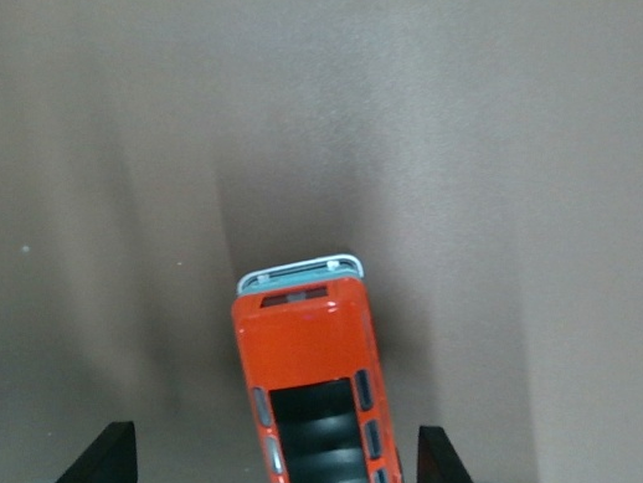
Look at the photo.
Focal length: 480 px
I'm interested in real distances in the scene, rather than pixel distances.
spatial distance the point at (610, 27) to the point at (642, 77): 23 mm
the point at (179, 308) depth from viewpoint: 205 mm
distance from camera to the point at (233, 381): 209 mm
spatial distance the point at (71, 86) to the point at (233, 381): 140 mm
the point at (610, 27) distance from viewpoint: 190 mm
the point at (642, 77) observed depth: 193 mm
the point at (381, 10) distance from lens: 190 mm
